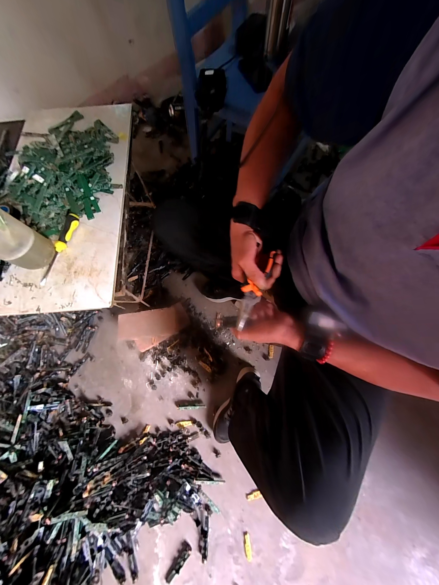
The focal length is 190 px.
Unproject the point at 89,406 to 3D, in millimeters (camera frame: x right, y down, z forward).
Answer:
(-463, 406, 671)

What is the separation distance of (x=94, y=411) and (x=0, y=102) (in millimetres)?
1369

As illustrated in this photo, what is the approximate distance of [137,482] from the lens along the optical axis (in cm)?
59.4

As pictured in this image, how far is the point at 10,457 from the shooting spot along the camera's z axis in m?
0.585

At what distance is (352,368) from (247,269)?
232mm

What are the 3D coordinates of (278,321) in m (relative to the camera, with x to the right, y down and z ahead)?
(0.106, 0.052, 0.339)

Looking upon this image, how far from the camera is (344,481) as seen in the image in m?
0.242

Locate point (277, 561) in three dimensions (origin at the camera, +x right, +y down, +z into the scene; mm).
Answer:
(169, 783, 548)

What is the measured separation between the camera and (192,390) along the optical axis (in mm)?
693

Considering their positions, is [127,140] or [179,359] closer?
[127,140]

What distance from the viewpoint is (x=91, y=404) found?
676 mm

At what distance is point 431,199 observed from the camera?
0.563 ft

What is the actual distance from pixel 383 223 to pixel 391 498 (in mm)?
857

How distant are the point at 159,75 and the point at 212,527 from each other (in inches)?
72.26

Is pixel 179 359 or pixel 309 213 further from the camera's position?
pixel 179 359

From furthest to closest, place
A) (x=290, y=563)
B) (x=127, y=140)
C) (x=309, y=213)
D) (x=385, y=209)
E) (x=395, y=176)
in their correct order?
(x=290, y=563) → (x=127, y=140) → (x=309, y=213) → (x=385, y=209) → (x=395, y=176)

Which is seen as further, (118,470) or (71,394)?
(71,394)

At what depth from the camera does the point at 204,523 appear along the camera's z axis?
572 mm

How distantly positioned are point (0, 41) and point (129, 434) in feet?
5.020

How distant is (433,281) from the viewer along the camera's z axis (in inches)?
8.04

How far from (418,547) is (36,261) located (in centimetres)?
122.4

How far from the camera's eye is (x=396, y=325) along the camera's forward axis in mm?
254

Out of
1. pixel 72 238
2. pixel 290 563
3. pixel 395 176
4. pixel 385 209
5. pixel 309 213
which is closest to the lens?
pixel 395 176
